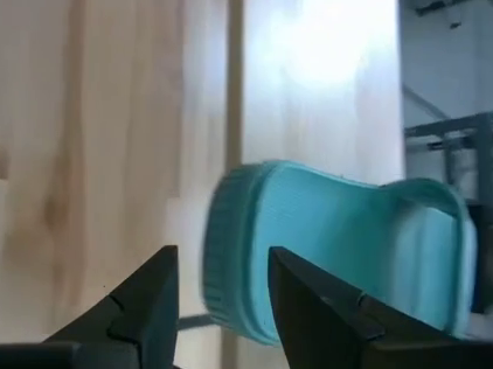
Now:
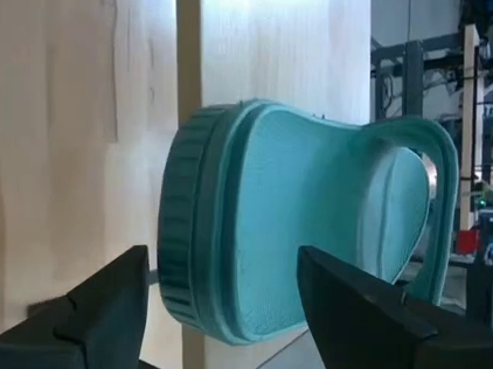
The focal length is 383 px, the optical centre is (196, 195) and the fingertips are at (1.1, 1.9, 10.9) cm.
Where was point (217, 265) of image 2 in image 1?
[240, 282]
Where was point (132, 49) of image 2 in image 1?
[195, 122]
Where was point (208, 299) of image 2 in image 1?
[235, 307]
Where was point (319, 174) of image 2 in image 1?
[340, 224]
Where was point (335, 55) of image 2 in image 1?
[363, 128]
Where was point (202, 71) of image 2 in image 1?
[242, 137]
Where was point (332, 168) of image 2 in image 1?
[353, 220]
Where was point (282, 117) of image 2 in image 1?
[297, 173]
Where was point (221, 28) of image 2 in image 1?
[259, 105]
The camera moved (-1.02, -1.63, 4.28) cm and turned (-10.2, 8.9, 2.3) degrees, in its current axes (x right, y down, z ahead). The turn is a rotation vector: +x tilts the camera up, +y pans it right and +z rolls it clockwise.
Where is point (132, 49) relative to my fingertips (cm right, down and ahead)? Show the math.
Match in image 1: (195, 122)
Lens distortion: small
Corrected for the turn = (195, 122) rotated by (10.2, -8.9, -2.3) degrees = (129, 48)
Shift in x = 129 - 132 = -3 px, too small to triangulate
Estimated depth ≈ 30.2 cm
Right of the camera = (x - centre x) · depth / focal length = (132 - 196) · 30.2 / 383 = -5.0 cm
Down from the camera = (y - centre y) · depth / focal length = (49 - 195) · 30.2 / 383 = -11.5 cm
From the fingertips = (right, down, depth) - fingertips = (-5.0, -11.5, 30.2) - (1.1, 1.9, 10.9) = (-6.1, -13.4, 19.3) cm
Between the fingers? no
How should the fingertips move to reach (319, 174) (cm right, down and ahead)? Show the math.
Match in image 1: (340, 224)
Lens distortion: small
Corrected for the turn = (340, 224) rotated by (10.2, -8.9, -2.3) degrees = (275, 151)
Shift in x = 275 - 319 = -44 px
Pixels from centre = 275 - 196 = 79 px
Depth = (focal length · move right - pixels from centre · move ahead) / shift = (383 · (-1.02) - 79 · 4.28) / (-44) = (-390.66 - 338.12) / (-44) = -728.78 / (-44) = 16.6 cm
Right of the camera = (x - centre x) · depth / focal length = (319 - 196) · 16.6 / 383 = 5.3 cm
Down from the camera = (y - centre y) · depth / focal length = (174 - 195) · 16.6 / 383 = -0.9 cm
From the fingertips = (right, down, depth) - fingertips = (5.3, -0.9, 16.6) - (1.1, 1.9, 10.9) = (4.2, -2.8, 5.7) cm
Between the fingers? no
